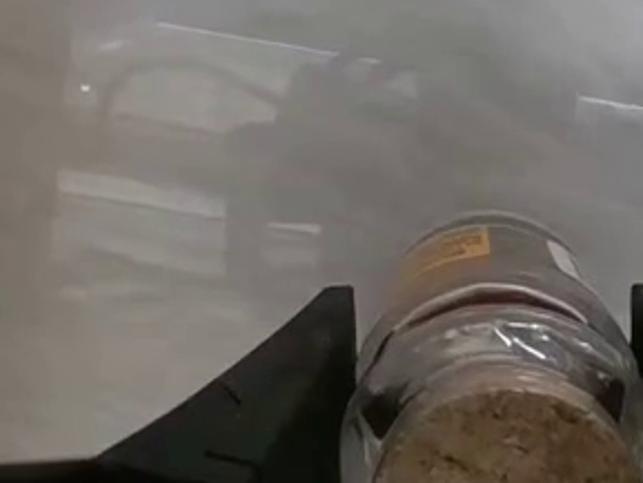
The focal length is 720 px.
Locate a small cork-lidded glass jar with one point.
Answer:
(499,390)

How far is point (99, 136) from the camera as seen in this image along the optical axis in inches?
5.72

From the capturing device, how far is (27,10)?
14.2cm

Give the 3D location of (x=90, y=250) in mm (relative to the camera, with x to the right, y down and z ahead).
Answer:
(-45, 1, 152)

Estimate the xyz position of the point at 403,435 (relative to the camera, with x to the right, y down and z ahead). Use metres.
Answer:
(0.009, 0.020, 0.076)

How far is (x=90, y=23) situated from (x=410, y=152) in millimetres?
64

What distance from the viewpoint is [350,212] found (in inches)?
5.47

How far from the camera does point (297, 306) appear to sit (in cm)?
14.6

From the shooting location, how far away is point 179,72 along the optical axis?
0.455 ft

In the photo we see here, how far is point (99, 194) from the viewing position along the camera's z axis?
149mm

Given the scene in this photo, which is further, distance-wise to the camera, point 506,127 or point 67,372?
point 67,372

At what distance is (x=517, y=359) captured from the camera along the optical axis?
78 mm

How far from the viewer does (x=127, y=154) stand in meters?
0.145

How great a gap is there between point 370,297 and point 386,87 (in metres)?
0.040

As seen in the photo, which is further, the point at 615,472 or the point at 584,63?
the point at 584,63

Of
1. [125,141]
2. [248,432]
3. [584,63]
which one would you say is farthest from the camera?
[125,141]

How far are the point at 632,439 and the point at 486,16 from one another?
0.079 metres

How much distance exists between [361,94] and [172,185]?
0.135 feet
